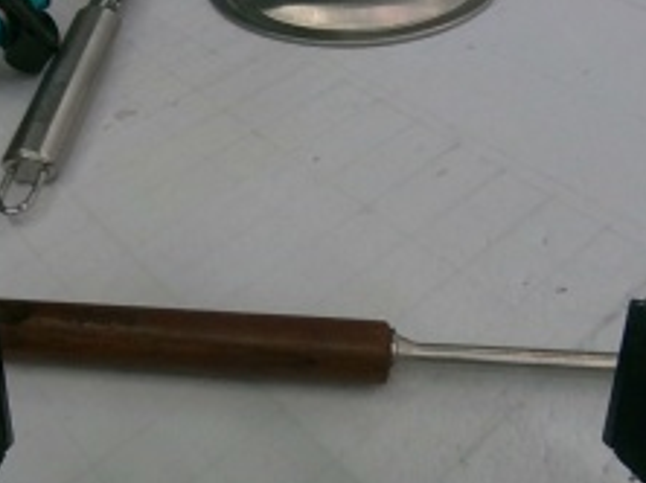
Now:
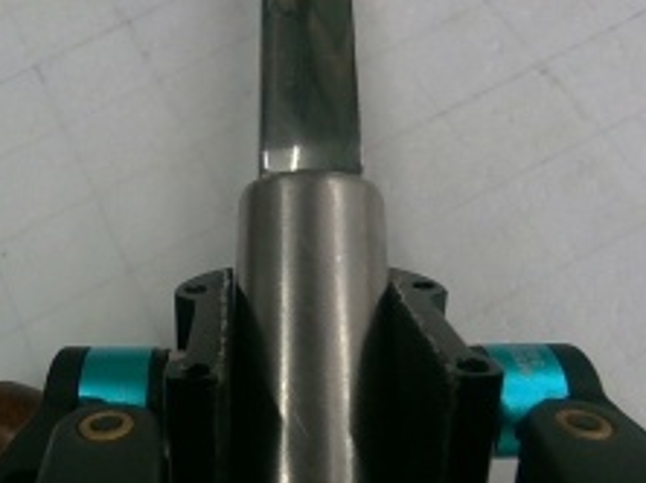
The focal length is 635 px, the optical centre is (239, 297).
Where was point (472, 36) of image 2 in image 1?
[219, 125]
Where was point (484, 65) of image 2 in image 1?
[226, 136]
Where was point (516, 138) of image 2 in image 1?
[246, 163]
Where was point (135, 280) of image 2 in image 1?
[41, 259]
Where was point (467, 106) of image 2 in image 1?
[219, 154]
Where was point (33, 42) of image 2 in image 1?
out of view
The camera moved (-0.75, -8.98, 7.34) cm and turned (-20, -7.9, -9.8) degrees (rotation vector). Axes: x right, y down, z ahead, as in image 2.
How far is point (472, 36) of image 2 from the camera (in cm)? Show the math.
In image 1: (219, 125)
Lens distortion: small
With the camera's turn undone = (219, 125) rotated by (20, 7.9, 9.8) degrees = (369, -145)
Shift in y = -145 - 36 = -181 px
Pixels from centre = -145 - 297 = -442 px
Depth = (focal length * move down - pixels from centre * move ahead) / shift = (635 * (-8.98) - (-442) * 7.34) / (-181) = (-5702.3 - (-3244.28)) / (-181) = -2458.02 / (-181) = 13.6 cm
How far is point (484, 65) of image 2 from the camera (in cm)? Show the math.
In image 1: (226, 136)
Lens distortion: small
With the camera's turn undone = (226, 136) rotated by (20, 7.9, 9.8) degrees = (374, -129)
Shift in y = -129 - 65 = -194 px
Pixels from centre = -129 - 297 = -426 px
Depth = (focal length * move down - pixels from centre * move ahead) / shift = (635 * (-8.98) - (-426) * 7.34) / (-194) = (-5702.3 - (-3126.84)) / (-194) = -2575.46 / (-194) = 13.3 cm
